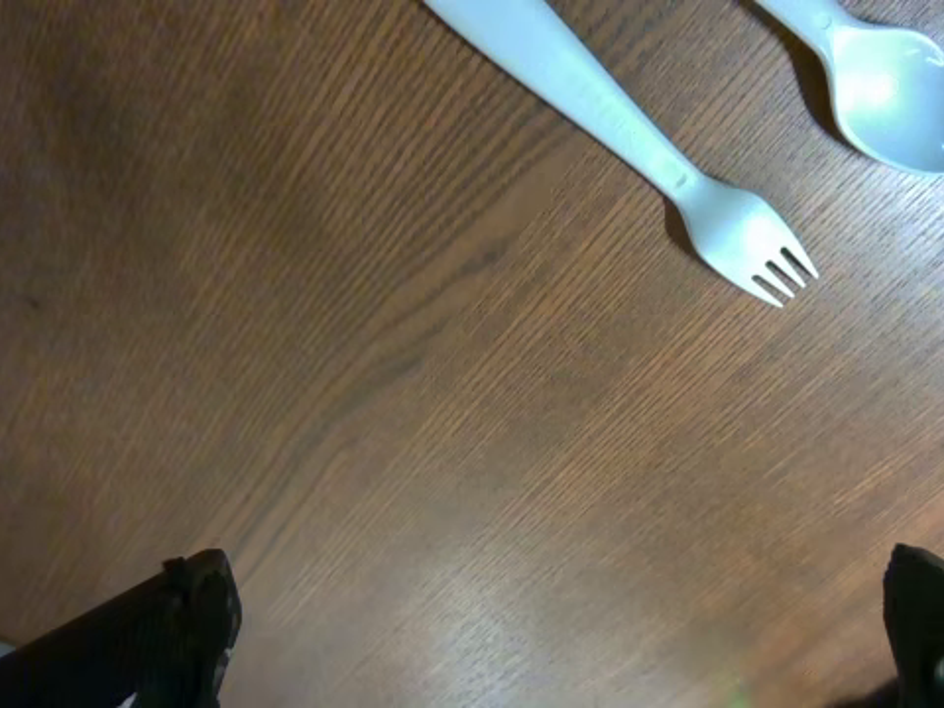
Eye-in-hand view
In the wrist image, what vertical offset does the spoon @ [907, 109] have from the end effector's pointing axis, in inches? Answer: 2.3 inches up
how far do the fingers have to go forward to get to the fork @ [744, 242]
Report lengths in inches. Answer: about 5.0 inches
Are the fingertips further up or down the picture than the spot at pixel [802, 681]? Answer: up
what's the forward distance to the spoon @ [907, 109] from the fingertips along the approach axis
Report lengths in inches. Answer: about 5.1 inches
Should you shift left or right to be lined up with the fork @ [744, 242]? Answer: right
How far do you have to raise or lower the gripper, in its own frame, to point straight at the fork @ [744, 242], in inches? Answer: 0.7 inches up
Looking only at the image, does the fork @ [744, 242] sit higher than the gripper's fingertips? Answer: yes
